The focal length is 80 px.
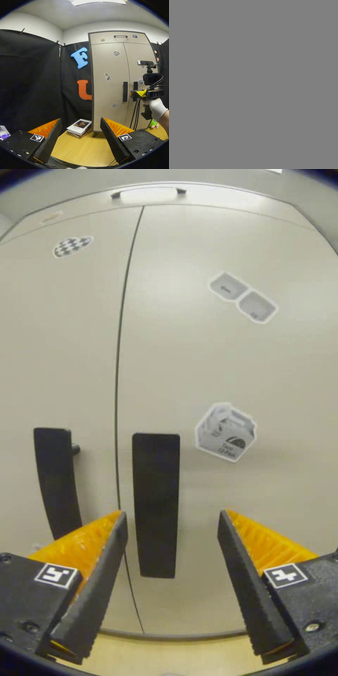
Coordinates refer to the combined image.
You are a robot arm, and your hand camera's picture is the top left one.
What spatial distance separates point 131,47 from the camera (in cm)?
43.1

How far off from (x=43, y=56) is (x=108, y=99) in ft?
2.939

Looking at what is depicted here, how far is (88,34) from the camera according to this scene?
530 millimetres

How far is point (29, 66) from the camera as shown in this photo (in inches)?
25.66

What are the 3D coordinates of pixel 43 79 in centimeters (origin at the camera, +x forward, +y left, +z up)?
(81.1, 48.0, 6.5)

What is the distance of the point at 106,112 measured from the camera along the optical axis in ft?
1.707

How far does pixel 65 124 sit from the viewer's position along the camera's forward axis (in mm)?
1055

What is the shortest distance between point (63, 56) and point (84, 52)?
0.326 m

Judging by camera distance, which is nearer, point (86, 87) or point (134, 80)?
point (134, 80)

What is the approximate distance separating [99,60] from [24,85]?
0.748 m

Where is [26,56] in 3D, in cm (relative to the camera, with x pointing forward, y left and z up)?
(60.5, 61.9, 35.0)

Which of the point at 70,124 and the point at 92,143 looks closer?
the point at 92,143

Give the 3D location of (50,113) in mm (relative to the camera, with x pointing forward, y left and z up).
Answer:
(847, 435, -410)

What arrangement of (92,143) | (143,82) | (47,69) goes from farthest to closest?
(47,69), (92,143), (143,82)

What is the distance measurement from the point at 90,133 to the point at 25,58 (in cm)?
116.6

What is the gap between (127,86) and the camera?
443mm

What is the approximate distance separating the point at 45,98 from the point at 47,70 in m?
0.389

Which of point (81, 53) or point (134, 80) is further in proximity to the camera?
point (81, 53)

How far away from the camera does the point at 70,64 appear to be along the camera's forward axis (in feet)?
3.547

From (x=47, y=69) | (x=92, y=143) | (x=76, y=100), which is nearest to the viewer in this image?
(x=92, y=143)

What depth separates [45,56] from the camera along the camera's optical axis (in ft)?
2.683

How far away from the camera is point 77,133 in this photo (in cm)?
60.4

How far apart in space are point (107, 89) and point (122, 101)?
0.467 ft
